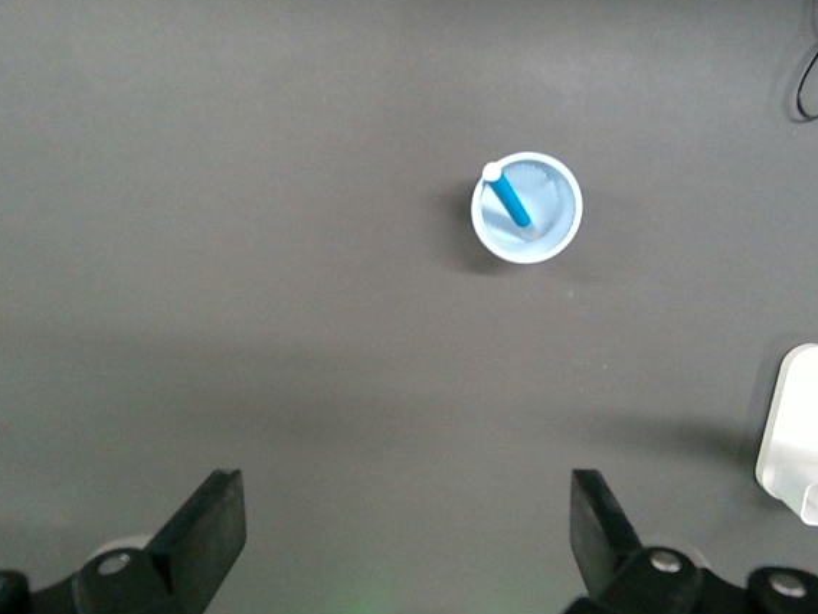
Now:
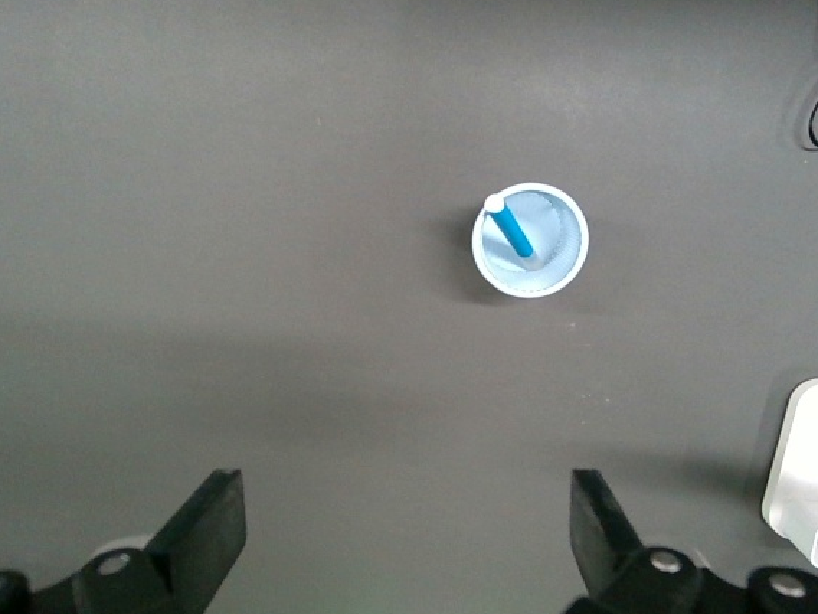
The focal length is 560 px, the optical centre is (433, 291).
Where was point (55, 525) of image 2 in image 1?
[78, 491]
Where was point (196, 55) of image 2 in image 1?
[207, 38]
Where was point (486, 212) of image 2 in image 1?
[484, 181]
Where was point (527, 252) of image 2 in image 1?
[525, 222]
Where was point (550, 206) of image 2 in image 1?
[547, 179]
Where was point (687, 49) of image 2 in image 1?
[678, 25]
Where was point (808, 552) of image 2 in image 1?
[798, 510]
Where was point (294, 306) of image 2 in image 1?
[303, 278]
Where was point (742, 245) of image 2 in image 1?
[733, 215]
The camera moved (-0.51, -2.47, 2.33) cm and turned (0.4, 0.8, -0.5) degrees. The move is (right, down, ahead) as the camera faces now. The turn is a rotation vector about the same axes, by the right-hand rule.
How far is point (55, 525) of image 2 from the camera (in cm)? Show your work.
Same point in image 1: (78, 491)
Lens distortion: small
Without the rotation = (78, 491) rotated by (-0.4, -0.8, 0.5) degrees = (64, 494)
Parallax in y = 494 - 525 = -31 px
Pixels from centre = 494 - 291 = 203 px
Depth = (focal length × move down - pixels from centre × move ahead) / parallax = (560 × (-2.47) - 203 × 2.33) / (-31) = (-1383.2 - 472.99) / (-31) = -1856.19 / (-31) = 59.9 cm
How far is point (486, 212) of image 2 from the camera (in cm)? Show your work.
Same point in image 1: (484, 181)
Lens distortion: small
Without the rotation = (484, 181) rotated by (-0.4, -0.8, 0.5) degrees = (477, 186)
Parallax in y = 186 - 212 = -26 px
Pixels from centre = 186 - 291 = -105 px
Depth = (focal length × move down - pixels from centre × move ahead) / parallax = (560 × (-2.47) - (-105) × 2.33) / (-26) = (-1383.2 - (-244.65)) / (-26) = -1138.55 / (-26) = 43.8 cm
